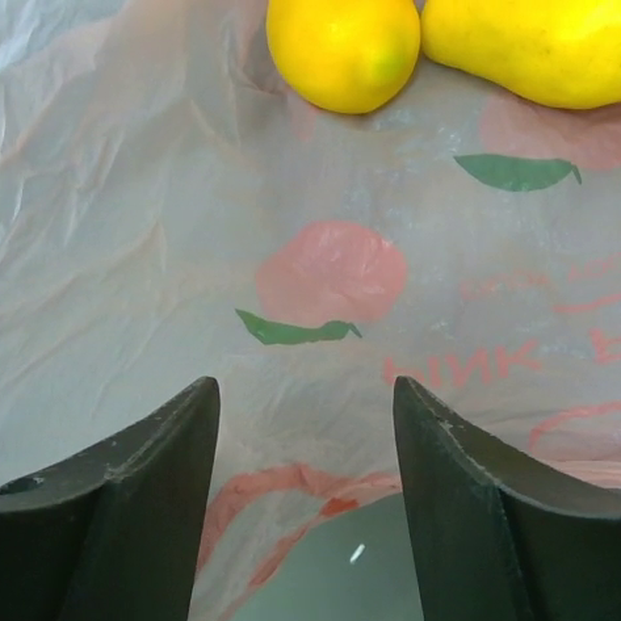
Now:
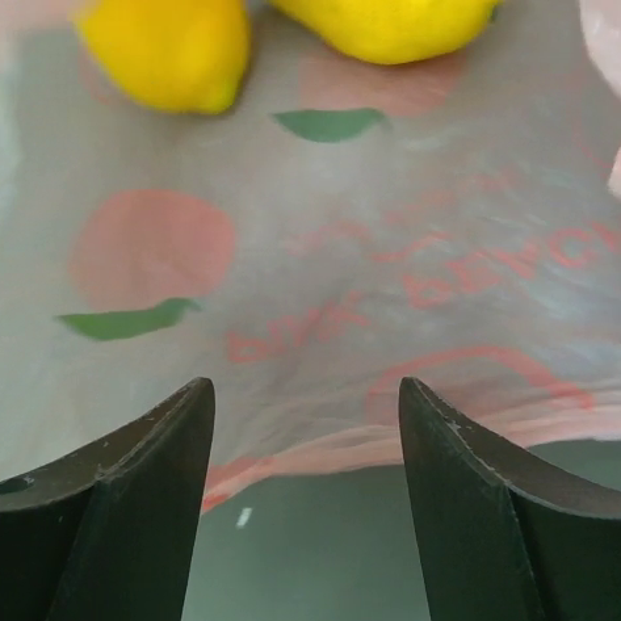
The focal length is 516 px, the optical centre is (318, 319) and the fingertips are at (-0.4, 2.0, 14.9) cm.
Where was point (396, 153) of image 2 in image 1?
[587, 206]
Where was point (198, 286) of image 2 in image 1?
[364, 314]
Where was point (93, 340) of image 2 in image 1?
[260, 341]
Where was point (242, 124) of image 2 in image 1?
[422, 162]
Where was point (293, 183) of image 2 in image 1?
[475, 228]
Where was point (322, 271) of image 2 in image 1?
[494, 316]
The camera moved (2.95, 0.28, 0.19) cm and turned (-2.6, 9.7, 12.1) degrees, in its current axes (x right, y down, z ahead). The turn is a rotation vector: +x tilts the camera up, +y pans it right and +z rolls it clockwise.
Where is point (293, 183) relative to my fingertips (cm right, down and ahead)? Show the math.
In image 1: (475, 228)
Lens distortion: small
Corrected for the turn = (475, 228) rotated by (2.6, -9.7, -12.1) degrees = (361, 186)
Disparity in x = 361 - 293 = 68 px
Pixels from centre = 361 - 318 = 43 px
Depth = (focal length * move right - pixels from centre * move ahead) / disparity = (516 * 2.95 - 43 * 0.19) / 68 = (1522.2 - 8.17) / 68 = 1514.03 / 68 = 22.3 cm
Right of the camera = (x - centre x) * depth / focal length = (293 - 318) * 22.3 / 516 = -1.1 cm
Down from the camera = (y - centre y) * depth / focal length = (183 - 319) * 22.3 / 516 = -5.9 cm
From the fingertips = (right, down, depth) - fingertips = (-1.1, -5.9, 22.3) - (-0.4, 2.0, 14.9) = (-0.7, -7.9, 7.4) cm
Between the fingers? no
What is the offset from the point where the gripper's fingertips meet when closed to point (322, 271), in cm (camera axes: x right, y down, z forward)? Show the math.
In image 1: (494, 316)
Lens distortion: small
Corrected for the turn = (494, 316) rotated by (2.6, -9.7, -12.1) degrees = (395, 267)
Disparity in x = 395 - 322 = 73 px
Pixels from centre = 395 - 318 = 77 px
Depth = (focal length * move right - pixels from centre * move ahead) / disparity = (516 * 2.95 - 77 * 0.19) / 73 = (1522.2 - 14.63) / 73 = 1507.57 / 73 = 20.7 cm
Right of the camera = (x - centre x) * depth / focal length = (322 - 318) * 20.7 / 516 = 0.2 cm
Down from the camera = (y - centre y) * depth / focal length = (271 - 319) * 20.7 / 516 = -1.9 cm
From the fingertips = (right, down, depth) - fingertips = (0.2, -1.9, 20.7) - (-0.4, 2.0, 14.9) = (0.6, -3.9, 5.8) cm
Between the fingers? no
